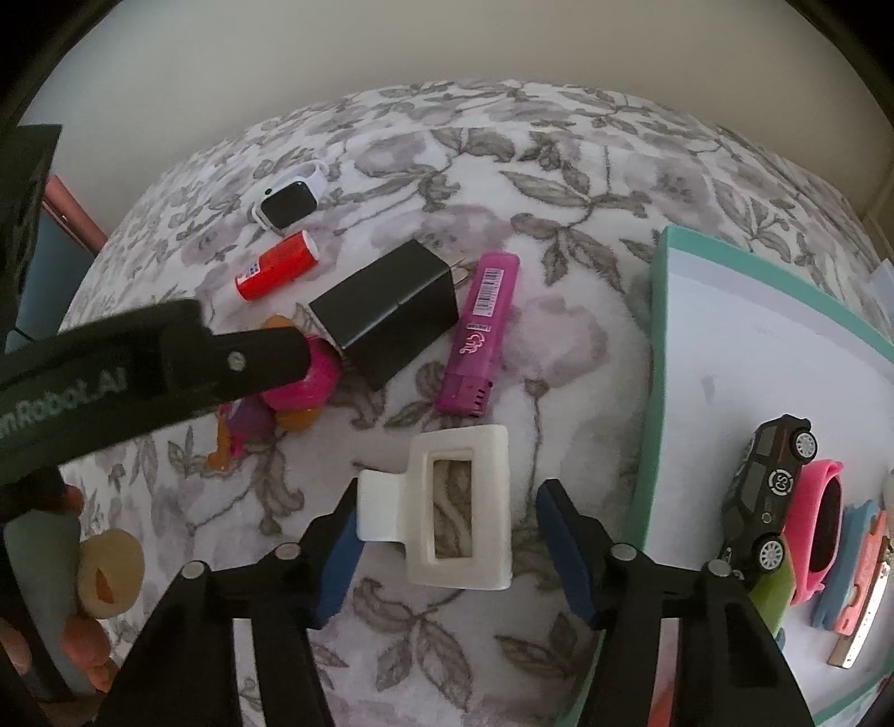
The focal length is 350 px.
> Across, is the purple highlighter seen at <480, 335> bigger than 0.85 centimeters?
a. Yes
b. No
a
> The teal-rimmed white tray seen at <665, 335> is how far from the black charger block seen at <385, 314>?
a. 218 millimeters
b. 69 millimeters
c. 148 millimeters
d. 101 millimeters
d
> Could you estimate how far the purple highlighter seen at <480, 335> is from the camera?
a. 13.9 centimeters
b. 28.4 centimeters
a
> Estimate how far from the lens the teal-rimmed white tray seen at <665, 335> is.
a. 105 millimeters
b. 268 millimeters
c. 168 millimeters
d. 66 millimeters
a
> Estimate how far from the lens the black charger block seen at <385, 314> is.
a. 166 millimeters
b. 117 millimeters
b
